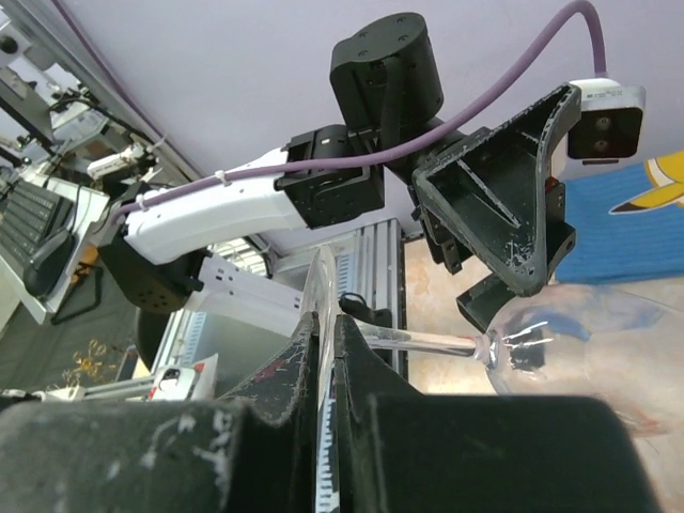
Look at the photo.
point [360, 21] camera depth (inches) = 21.7
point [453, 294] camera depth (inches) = 27.0
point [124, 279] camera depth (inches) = 17.4
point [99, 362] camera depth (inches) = 94.7
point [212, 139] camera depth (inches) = 28.3
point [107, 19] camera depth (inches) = 22.5
